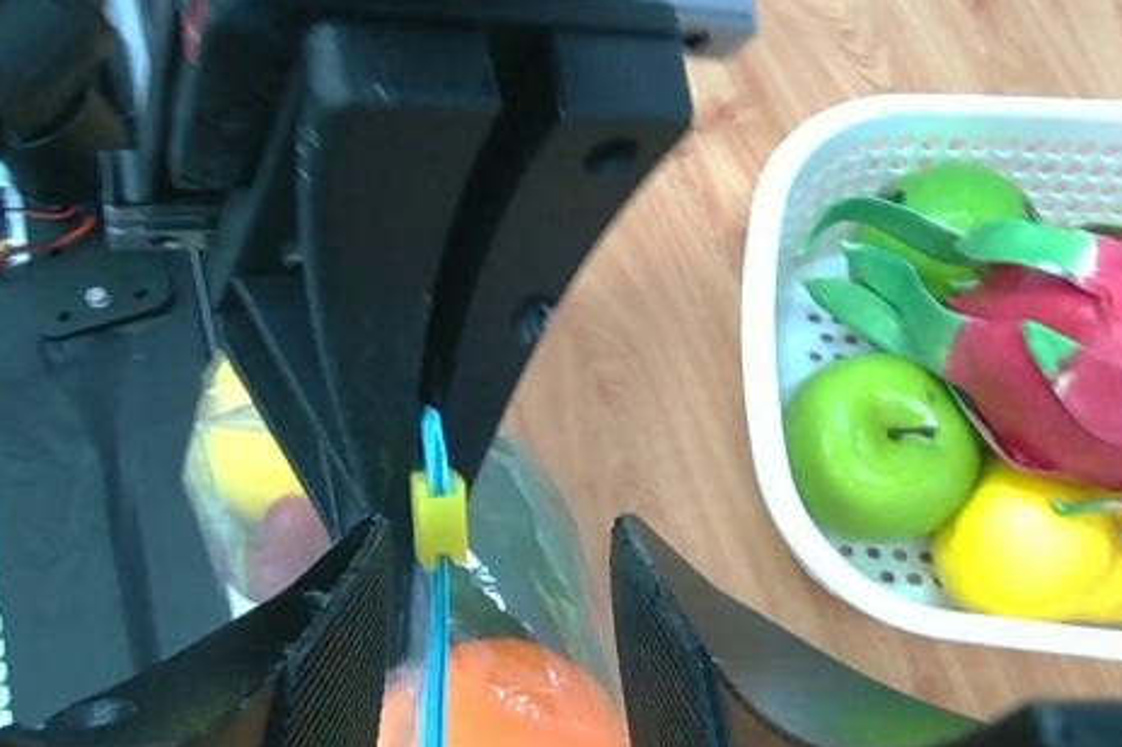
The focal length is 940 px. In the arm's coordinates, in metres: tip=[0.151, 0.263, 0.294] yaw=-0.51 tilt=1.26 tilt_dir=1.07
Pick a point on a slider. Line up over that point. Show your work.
Slider: at (441, 518)
Spot straight below the gripper: (524, 713)
Gap right in the image ≈ -0.011 m
Gap up in the image ≈ 0.007 m
Image right, in the arm's axes = (cos(yaw), sin(yaw)) = (cos(-0.51), sin(-0.51)) = (0.873, -0.488)
Image up, in the arm's axes = (-sin(yaw), cos(yaw)) = (0.488, 0.873)
Move = gap right × image right + gap up × image up = -0.011 × (0.873, -0.488) + 0.007 × (0.488, 0.873) = (-0.006, 0.011) m
Goal = tip + move = (0.151, 0.263) + (-0.006, 0.011) = (0.145, 0.274) m
Distance to move = √((-0.006)² + 0.011²) = 0.013 m
Lined up already (within 0.02 m)? 0.013 < 0.02, so yes
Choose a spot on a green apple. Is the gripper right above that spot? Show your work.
Green apple: at (878, 446)
Spot straight below the gripper: (524, 713)
Gap right in the image ≈ 0.142 m
Gap up in the image ≈ 0.095 m
Image right, in the arm's axes = (cos(yaw), sin(yaw)) = (cos(-0.51), sin(-0.51)) = (0.873, -0.488)
Image up, in the arm's axes = (-sin(yaw), cos(yaw)) = (0.488, 0.873)
Move = gap right × image right + gap up × image up = 0.142 × (0.873, -0.488) + 0.095 × (0.488, 0.873) = (0.170, 0.014) m
Goal = tip + move = (0.151, 0.263) + (0.170, 0.014) = (0.321, 0.277) m
Distance to move = √(0.170² + 0.014²) = 0.171 m
Lined up (within 0.02 m)? 0.171 ≥ 0.02, so no
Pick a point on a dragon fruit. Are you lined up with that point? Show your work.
Dragon fruit: at (1101, 361)
Spot straight below the gripper: (524, 713)
Gap right in the image ≈ 0.192 m
Gap up in the image ≈ 0.098 m
Image right, in the arm's axes = (cos(yaw), sin(yaw)) = (cos(-0.51), sin(-0.51)) = (0.873, -0.488)
Image up, in the arm's axes = (-sin(yaw), cos(yaw)) = (0.488, 0.873)
Move = gap right × image right + gap up × image up = 0.192 × (0.873, -0.488) + 0.098 × (0.488, 0.873) = (0.215, -0.008) m
Goal = tip + move = (0.151, 0.263) + (0.215, -0.008) = (0.366, 0.255) m
Distance to move = √(0.215² + (-0.008)²) = 0.215 m
Lined up (within 0.02 m)? 0.215 ≥ 0.02, so no
